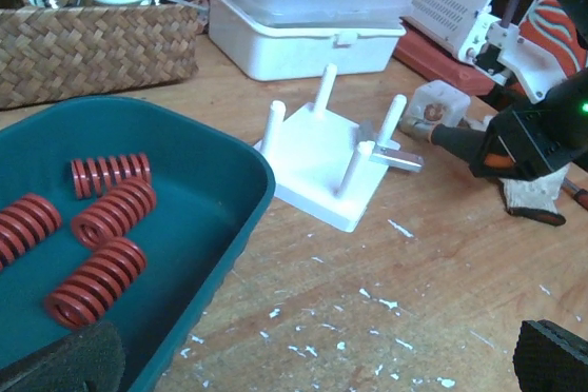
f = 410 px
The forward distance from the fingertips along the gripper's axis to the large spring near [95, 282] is 0.11 m.
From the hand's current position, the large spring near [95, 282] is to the left.
